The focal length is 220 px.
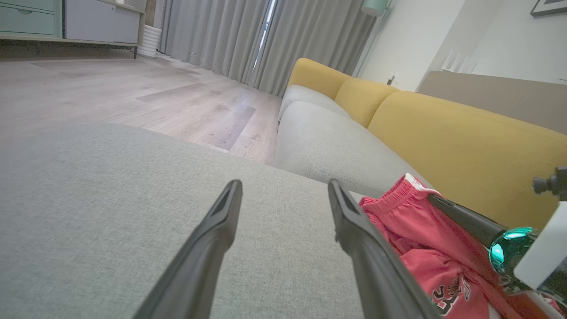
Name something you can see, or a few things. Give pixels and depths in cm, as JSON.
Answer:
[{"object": "yellow-backed sofa", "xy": [443, 133], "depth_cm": 90.9}, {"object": "garment", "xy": [416, 235], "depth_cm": 25.4}]

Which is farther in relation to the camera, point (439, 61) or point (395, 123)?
point (439, 61)

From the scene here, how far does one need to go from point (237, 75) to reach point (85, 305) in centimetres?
365.0

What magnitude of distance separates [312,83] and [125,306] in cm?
279.9

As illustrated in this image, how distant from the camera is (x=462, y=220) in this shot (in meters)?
0.234

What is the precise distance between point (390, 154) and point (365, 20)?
3.084 m

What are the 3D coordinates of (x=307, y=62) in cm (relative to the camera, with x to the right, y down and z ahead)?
(29.2, -130.2, 262.7)

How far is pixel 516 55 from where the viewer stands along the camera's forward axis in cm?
123.7

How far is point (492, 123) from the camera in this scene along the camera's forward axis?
73.7 cm

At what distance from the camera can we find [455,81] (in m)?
1.333

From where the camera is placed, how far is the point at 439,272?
0.229 meters

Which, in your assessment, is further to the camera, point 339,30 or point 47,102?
point 339,30

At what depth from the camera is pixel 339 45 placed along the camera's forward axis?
3199mm

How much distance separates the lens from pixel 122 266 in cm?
15.9

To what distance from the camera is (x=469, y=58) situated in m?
1.554

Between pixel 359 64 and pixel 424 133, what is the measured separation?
2631mm

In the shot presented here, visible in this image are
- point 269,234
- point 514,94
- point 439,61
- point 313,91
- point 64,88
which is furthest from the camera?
point 313,91

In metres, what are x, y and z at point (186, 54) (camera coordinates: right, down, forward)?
(-1.463, -1.744, 3.245)
